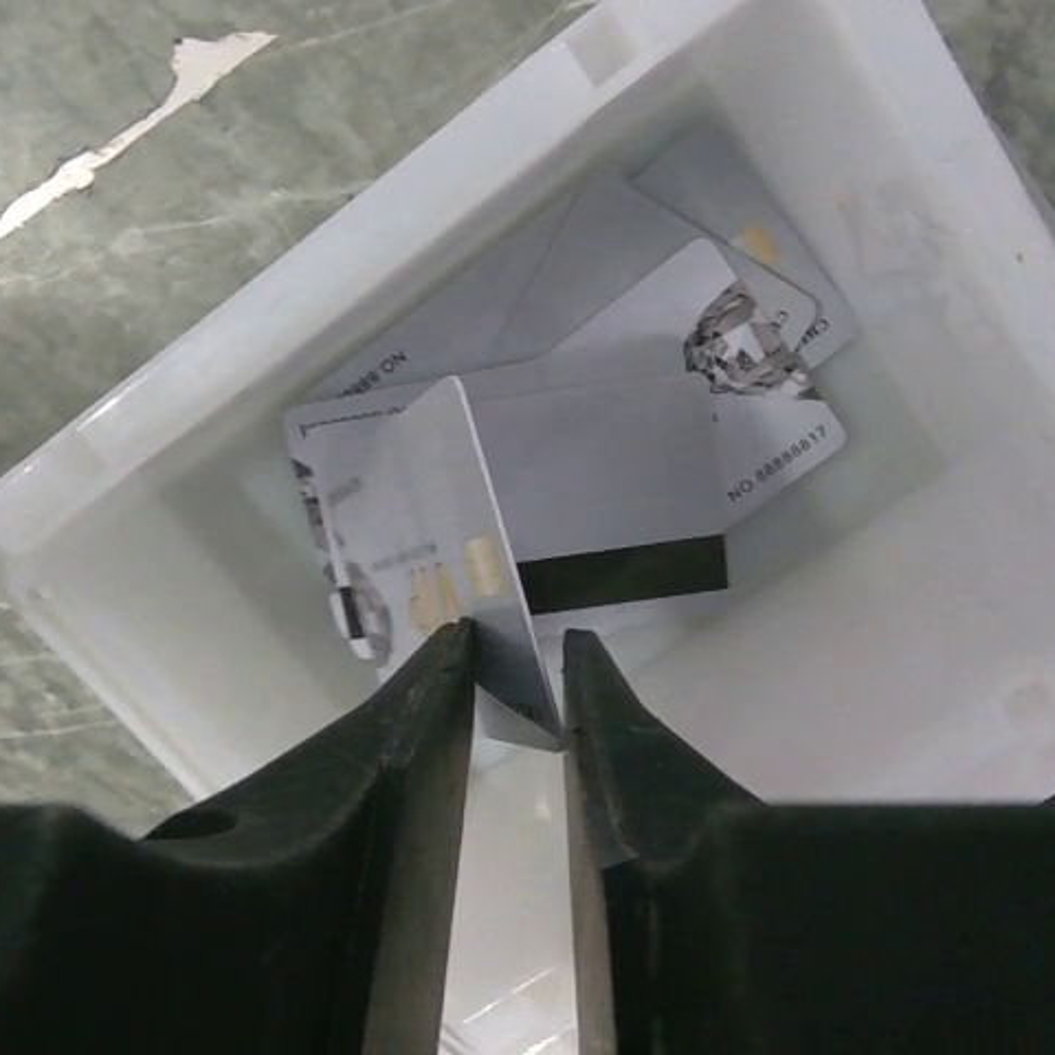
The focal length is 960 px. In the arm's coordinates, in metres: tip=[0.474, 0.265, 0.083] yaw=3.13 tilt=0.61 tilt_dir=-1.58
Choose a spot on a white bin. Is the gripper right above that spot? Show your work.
White bin: at (1009, 528)
Going straight down, the gripper lands at: (514, 642)
Offset right in the image: about 0.090 m
Offset up in the image: about 0.010 m
Image right, in the arm's axes = (cos(yaw), sin(yaw)) = (cos(3.13), sin(3.13)) = (-1.000, 0.012)
Image up, in the arm's axes = (-sin(yaw), cos(yaw)) = (-0.012, -1.000)
Move = offset right * image right + offset up * image up = 0.090 * (-1.000, 0.012) + 0.010 * (-0.012, -1.000) = (-0.090, -0.009) m
New position = tip + move = (0.474, 0.265) + (-0.090, -0.009) = (0.384, 0.256) m
Distance to move = sqrt((-0.090)^2 + (-0.009)^2) = 0.090 m
Lined up (within 0.02 m)? 0.090 >= 0.02, so no
